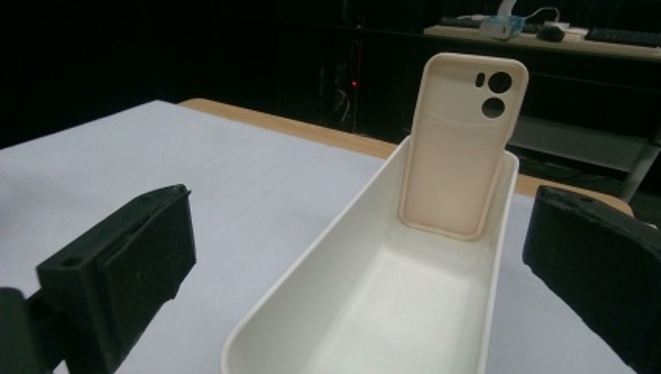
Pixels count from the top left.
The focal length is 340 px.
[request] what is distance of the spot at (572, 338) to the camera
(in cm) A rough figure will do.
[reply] 26 cm from the camera.
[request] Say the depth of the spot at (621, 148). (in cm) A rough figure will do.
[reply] I'd say 143 cm.
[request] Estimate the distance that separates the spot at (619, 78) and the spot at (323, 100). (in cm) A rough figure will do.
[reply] Approximately 138 cm.
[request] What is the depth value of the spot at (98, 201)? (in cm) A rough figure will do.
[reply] Maybe 38 cm.
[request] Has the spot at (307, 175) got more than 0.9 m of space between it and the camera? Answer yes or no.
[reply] no
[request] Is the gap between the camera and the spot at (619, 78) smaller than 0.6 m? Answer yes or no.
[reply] no
